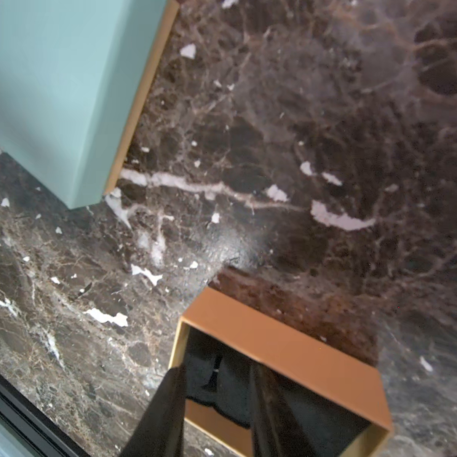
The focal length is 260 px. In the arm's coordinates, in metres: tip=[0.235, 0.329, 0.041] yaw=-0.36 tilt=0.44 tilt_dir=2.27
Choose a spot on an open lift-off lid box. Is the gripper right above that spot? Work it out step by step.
Open lift-off lid box: pixel (279, 328)
Spot straight below the gripper: (226, 359)
Gap right in the picture ≈ 0.019 m
Gap up in the picture ≈ 0.011 m
Picture right, in the arm's axes = (cos(yaw), sin(yaw)) = (cos(-0.36), sin(-0.36)) = (0.936, -0.352)
Picture up, in the arm's axes = (-sin(yaw), cos(yaw)) = (0.352, 0.936)
Move = gap right × picture right + gap up × picture up = 0.019 × (0.936, -0.352) + 0.011 × (0.352, 0.936) = (0.022, 0.004) m
Goal = tip + move = (0.235, 0.329) + (0.022, 0.004) = (0.257, 0.333) m
Distance to move = √(0.022² + 0.004²) = 0.022 m
Lined up (within 0.02 m)? 0.022 ≥ 0.02, so no
